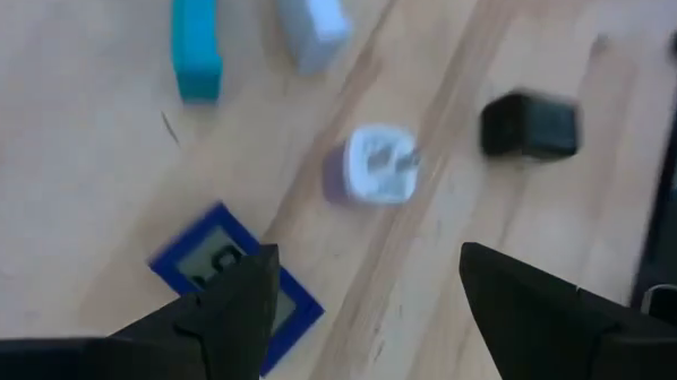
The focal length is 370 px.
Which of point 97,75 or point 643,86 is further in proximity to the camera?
point 643,86

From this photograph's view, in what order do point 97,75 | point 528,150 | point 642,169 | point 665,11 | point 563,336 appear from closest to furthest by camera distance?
point 563,336, point 97,75, point 528,150, point 642,169, point 665,11

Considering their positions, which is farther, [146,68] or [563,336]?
[146,68]

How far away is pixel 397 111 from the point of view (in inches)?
7.45

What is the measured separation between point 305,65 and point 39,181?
11.5cm

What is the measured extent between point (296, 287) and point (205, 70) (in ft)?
0.295

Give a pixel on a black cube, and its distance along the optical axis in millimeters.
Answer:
(526,124), 177 millimeters

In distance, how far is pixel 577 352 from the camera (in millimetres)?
62

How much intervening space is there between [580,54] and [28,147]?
12.04 inches

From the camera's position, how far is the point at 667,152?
267mm

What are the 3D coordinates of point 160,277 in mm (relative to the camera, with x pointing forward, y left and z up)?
(144, 71, -35)

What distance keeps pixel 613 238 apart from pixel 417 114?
161 millimetres

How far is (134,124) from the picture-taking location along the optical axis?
145 millimetres

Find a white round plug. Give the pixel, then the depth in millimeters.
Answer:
(376, 166), 142 millimeters

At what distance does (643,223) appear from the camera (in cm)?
25.1

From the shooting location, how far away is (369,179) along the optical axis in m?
0.141

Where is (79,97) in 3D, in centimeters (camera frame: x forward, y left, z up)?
(13.9, 10.0, 3.6)

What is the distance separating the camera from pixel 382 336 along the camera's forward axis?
17.5 cm

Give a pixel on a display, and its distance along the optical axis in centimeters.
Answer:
(204, 253), 13.7 centimeters

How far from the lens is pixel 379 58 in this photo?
0.619ft
